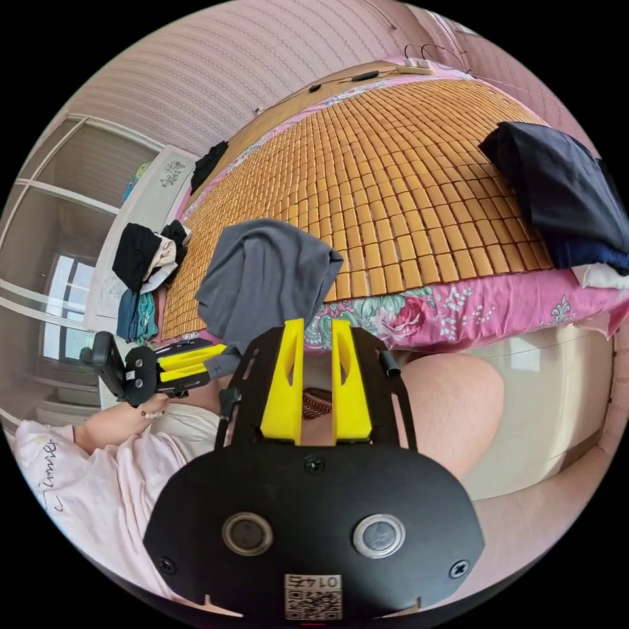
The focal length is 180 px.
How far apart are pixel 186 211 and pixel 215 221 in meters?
0.858

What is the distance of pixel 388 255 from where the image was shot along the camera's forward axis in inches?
8.96

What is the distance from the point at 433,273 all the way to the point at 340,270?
0.425 ft

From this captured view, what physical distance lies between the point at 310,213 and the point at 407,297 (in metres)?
0.241

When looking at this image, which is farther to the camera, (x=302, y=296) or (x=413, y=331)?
(x=302, y=296)

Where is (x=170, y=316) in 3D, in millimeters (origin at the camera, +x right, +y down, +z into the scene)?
(-661, -25, 679)

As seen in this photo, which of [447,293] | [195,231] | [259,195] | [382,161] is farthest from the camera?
[195,231]

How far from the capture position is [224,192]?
634mm

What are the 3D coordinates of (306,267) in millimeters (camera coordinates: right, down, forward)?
(-16, -84, 278)

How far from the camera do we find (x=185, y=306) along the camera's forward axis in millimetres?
574

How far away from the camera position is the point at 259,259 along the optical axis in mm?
330

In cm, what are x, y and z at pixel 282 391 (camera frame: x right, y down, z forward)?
(-1.4, 2.9, 7.2)

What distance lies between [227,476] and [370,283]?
243mm

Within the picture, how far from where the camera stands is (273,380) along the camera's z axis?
76mm

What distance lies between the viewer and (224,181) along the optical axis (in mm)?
691

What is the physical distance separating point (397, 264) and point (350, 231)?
0.313 ft

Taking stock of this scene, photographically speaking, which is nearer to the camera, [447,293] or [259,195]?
[447,293]

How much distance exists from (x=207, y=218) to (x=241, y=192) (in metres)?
0.246

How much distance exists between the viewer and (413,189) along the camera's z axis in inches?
8.47

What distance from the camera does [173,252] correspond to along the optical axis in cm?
63.3

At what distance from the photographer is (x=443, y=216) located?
191 millimetres

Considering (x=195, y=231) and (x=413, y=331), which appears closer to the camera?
(x=413, y=331)

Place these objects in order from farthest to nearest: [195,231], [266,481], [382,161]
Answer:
[195,231] → [382,161] → [266,481]
